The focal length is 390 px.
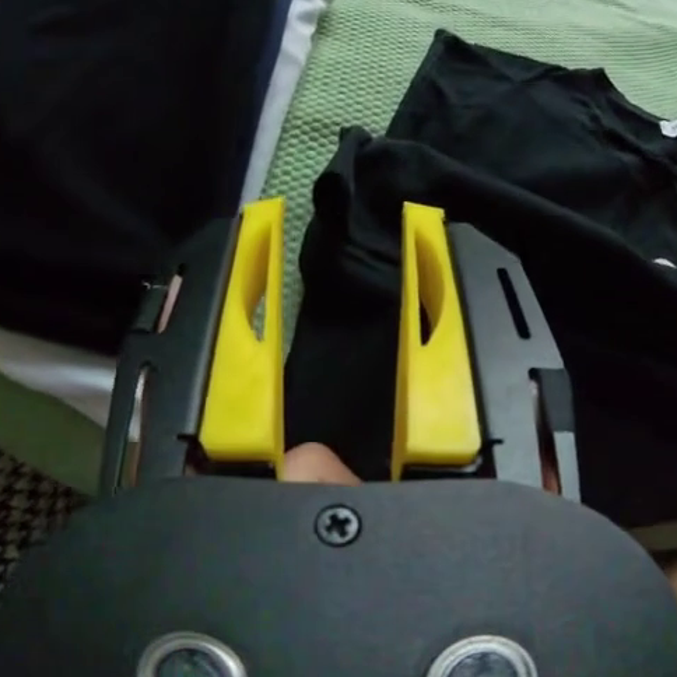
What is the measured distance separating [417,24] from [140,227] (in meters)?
0.287

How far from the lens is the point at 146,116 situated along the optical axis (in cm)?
16.1

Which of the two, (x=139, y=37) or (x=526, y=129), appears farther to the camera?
(x=526, y=129)

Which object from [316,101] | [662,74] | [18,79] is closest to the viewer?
[18,79]

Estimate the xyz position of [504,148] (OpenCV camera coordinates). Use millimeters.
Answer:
(116, -125, 232)

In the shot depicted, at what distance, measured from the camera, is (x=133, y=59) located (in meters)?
0.152

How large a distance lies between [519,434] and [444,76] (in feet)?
0.902

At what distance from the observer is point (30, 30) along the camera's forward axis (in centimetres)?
12.9

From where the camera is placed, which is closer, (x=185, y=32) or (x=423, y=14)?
(x=185, y=32)

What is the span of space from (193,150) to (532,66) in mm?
297

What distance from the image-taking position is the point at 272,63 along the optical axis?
0.201 metres

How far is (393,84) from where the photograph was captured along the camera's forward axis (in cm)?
24.0

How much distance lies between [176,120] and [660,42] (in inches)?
23.04

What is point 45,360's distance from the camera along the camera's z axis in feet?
0.586

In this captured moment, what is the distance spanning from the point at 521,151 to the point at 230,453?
0.262 metres

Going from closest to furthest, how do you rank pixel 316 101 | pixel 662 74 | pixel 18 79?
pixel 18 79
pixel 316 101
pixel 662 74

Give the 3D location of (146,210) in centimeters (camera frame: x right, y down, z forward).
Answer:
(-9.4, -5.7, 16.8)

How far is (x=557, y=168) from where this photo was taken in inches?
9.02

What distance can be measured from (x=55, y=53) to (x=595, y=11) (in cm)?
56.6

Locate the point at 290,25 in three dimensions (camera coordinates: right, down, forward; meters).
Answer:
(-0.036, -0.208, 0.207)

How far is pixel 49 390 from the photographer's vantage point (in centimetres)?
18.1

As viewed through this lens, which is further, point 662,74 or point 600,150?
point 662,74

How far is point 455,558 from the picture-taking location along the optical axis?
0.178ft
